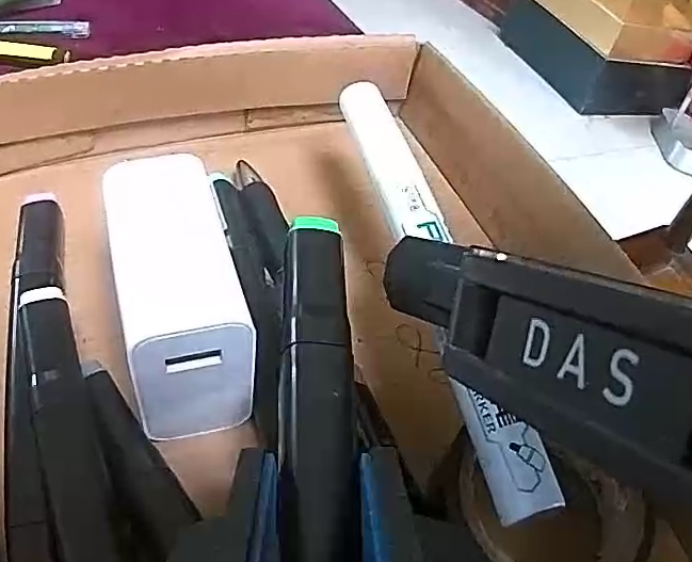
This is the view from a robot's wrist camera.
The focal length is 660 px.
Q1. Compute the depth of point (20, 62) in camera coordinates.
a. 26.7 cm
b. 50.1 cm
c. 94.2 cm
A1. a

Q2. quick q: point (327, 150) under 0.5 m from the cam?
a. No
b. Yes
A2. b

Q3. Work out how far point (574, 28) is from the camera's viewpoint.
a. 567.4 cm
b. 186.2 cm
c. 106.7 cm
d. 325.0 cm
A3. b

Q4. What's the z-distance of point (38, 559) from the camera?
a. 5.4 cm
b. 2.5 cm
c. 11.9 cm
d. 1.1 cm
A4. c

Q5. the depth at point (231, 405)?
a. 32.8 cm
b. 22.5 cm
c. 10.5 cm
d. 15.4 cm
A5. d

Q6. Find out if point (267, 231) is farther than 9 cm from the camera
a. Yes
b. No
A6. a

